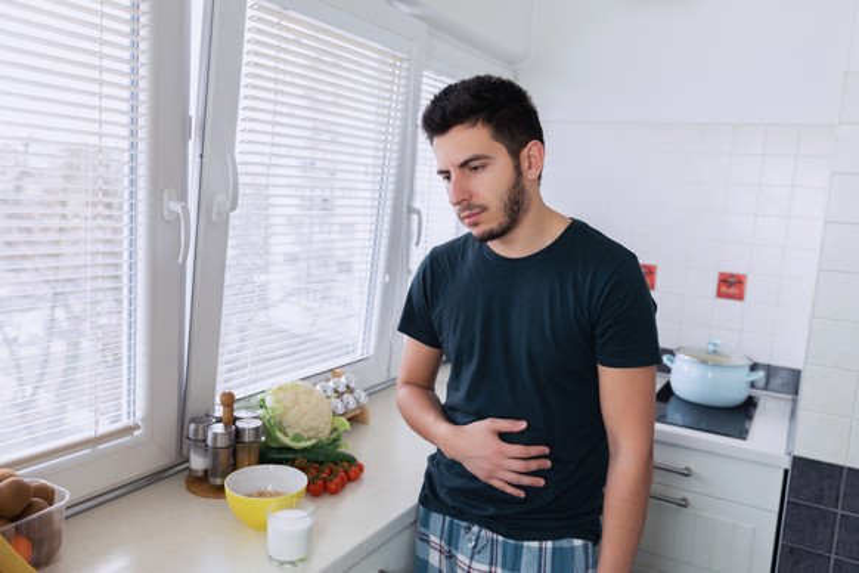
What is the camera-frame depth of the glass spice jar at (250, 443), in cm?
151.3
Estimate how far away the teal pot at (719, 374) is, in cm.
227.7
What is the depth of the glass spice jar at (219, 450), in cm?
147.3
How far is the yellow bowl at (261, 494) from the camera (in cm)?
143.1
